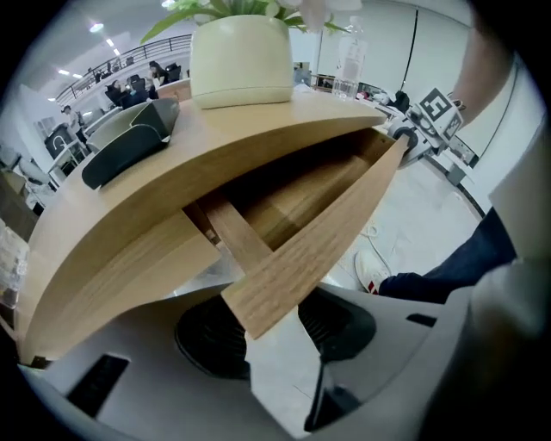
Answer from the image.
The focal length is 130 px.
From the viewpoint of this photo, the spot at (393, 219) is 57.6 centimeters away.
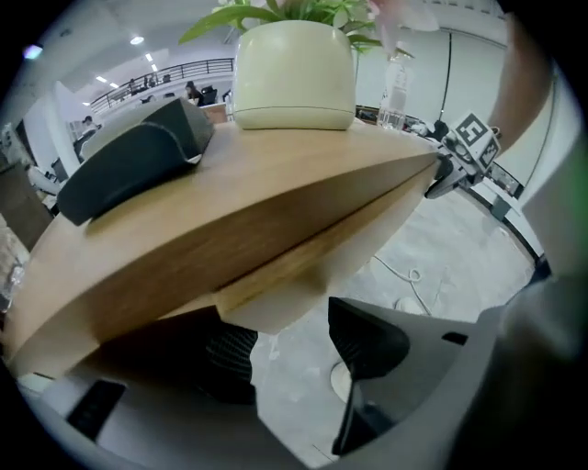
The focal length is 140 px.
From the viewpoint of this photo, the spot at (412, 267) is 48.3 centimeters away.
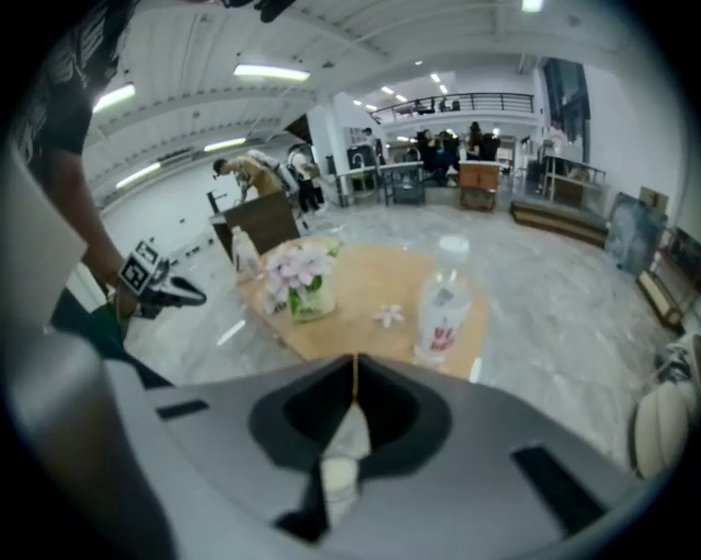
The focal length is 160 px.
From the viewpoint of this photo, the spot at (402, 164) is 252.0 centimeters away.
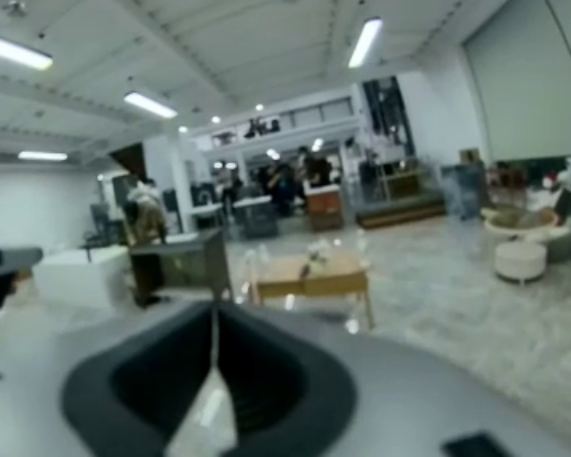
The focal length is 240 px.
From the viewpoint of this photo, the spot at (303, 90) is 423.6 centimeters away.
